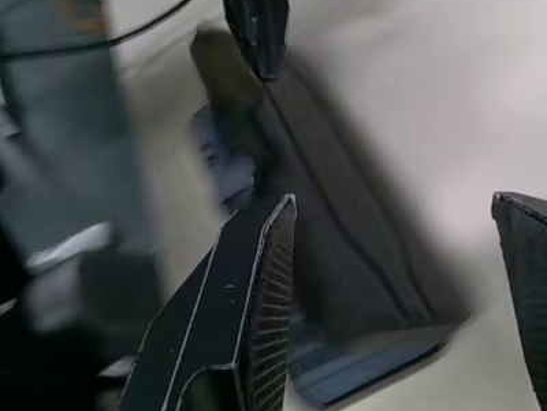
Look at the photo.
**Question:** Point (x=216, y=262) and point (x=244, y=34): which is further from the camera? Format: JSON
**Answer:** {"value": "point (x=244, y=34)"}

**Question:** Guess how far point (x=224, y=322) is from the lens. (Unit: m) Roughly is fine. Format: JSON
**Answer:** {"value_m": 0.06}

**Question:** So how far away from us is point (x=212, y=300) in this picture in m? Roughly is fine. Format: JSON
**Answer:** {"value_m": 0.07}

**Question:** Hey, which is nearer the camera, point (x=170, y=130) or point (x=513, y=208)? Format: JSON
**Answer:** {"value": "point (x=513, y=208)"}

